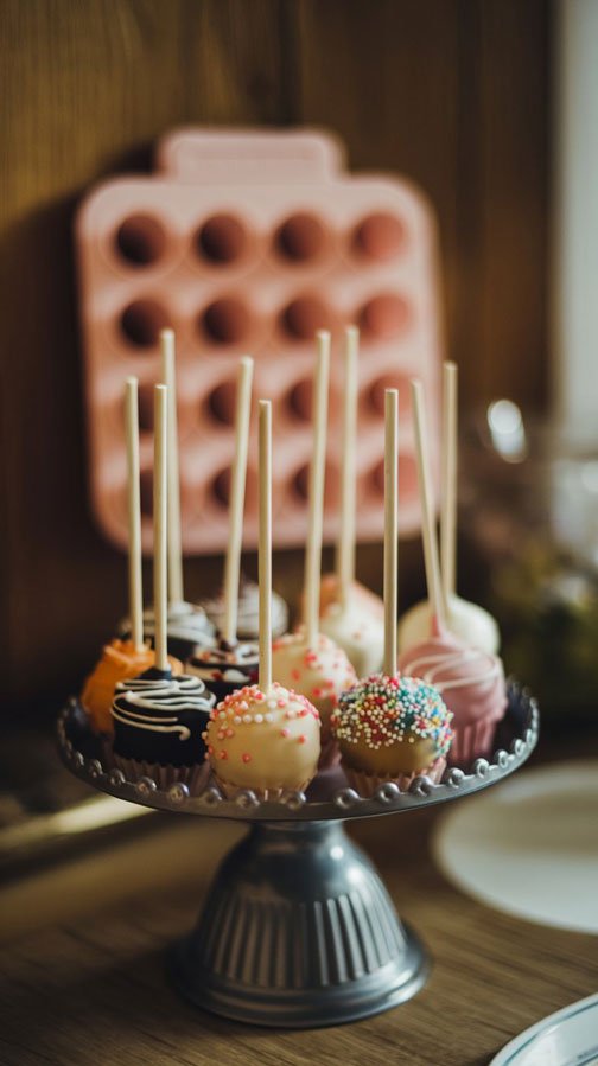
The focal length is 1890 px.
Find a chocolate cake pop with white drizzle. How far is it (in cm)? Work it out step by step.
Location: (161, 695)
Opposite edges: (158, 385), (165, 787)
Size in the image = sqrt((165 - 158)^2 + (787 - 385)^2) = 402 px
Physical size: about 14.7 cm
Distance from the camera = focal length * physical size / size in the image = 1890 * 14.7 / 402 = 69.1 cm
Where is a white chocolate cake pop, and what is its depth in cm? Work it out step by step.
Location: (265, 709)
Opposite edges: (265, 400), (265, 798)
Size in the image = 798 - 400 = 398 px
Physical size: about 14.2 cm
Distance from the camera = focal length * physical size / size in the image = 1890 * 14.2 / 398 = 67.4 cm
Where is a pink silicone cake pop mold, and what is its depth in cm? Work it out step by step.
Location: (259, 313)
Opposite edges: (216, 548), (291, 139)
Size in the image = sqrt((291 - 216)^2 + (548 - 139)^2) = 416 px
Physical size: about 20.2 cm
Distance from the camera = focal length * physical size / size in the image = 1890 * 20.2 / 416 = 91.8 cm
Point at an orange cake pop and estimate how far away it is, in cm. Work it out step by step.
Location: (131, 648)
Opposite edges: (109, 733), (134, 377)
Size in the image = sqrt((134 - 109)^2 + (733 - 377)^2) = 357 px
Physical size: about 13.7 cm
Distance from the camera = focal length * physical size / size in the image = 1890 * 13.7 / 357 = 72.5 cm
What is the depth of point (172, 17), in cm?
91.1
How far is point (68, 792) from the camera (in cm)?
85.8
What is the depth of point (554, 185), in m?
1.079
